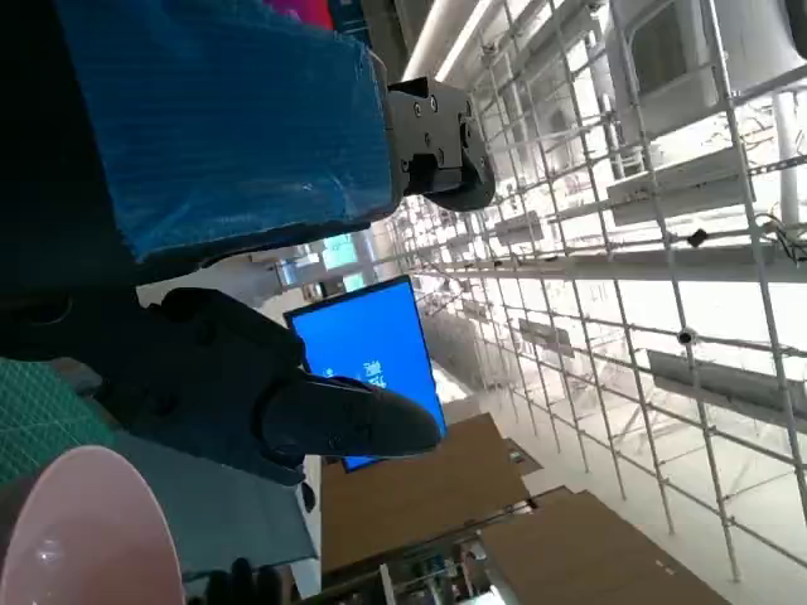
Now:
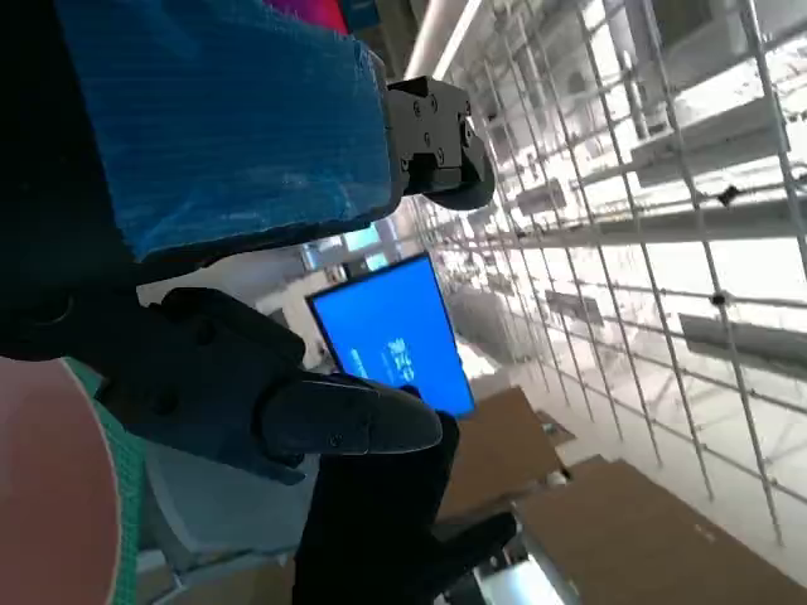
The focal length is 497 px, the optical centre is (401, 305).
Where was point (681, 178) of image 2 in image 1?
[653, 218]
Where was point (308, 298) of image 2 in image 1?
[286, 314]
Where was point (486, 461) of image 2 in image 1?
[453, 488]
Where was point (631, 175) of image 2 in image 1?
[606, 213]
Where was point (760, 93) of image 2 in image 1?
[729, 144]
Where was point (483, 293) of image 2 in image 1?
[458, 318]
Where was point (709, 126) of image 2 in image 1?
[681, 171]
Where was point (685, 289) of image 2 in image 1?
[654, 325]
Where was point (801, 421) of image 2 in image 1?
[759, 460]
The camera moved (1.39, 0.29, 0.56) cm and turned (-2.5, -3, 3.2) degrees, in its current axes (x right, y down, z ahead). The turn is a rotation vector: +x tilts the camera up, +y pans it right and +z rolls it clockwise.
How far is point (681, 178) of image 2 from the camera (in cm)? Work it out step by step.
Match in image 1: (653, 218)
Lens distortion: small
Without the rotation = (653, 218) rotated by (2.5, 3, -3.2) degrees = (683, 177)
Shift in x = 683 - 681 = 2 px, too small to triangulate
Depth by eye ≈ 304.7 cm
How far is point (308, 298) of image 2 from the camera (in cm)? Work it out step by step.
Match in image 1: (286, 314)
Lens distortion: small
Without the rotation = (286, 314) rotated by (2.5, 3, -3.2) degrees = (313, 298)
Shift in x = 313 - 308 = 5 px, too small to triangulate
Depth by eye ≈ 130.3 cm
